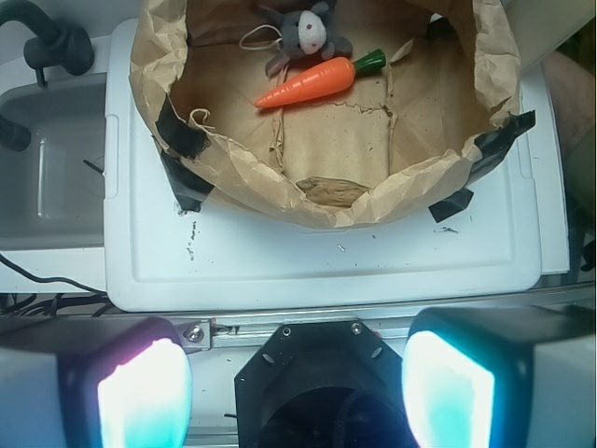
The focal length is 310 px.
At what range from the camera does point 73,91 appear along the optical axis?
12.17 inches

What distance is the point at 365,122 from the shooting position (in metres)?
0.293

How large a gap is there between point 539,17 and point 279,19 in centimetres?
22.5

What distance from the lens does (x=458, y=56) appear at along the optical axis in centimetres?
27.2

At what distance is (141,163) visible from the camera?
297mm

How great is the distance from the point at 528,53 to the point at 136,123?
1.247ft

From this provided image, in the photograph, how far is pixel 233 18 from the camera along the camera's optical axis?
10.77 inches

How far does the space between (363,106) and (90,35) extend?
0.996ft

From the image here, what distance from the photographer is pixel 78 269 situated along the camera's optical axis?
298mm

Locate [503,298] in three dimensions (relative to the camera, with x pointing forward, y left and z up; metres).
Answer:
(0.281, -0.210, -0.067)

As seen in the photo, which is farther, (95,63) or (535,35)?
(95,63)

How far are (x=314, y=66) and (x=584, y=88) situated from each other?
0.400 metres

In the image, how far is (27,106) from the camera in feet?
1.020

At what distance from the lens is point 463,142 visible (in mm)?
276

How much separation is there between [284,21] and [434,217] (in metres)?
0.222

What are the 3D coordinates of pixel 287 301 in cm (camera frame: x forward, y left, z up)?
(28.5, -0.4, -6.8)

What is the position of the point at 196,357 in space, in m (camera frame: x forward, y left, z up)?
(0.284, 0.082, -0.120)

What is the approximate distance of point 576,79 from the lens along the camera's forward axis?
0.369m

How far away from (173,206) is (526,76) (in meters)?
0.382
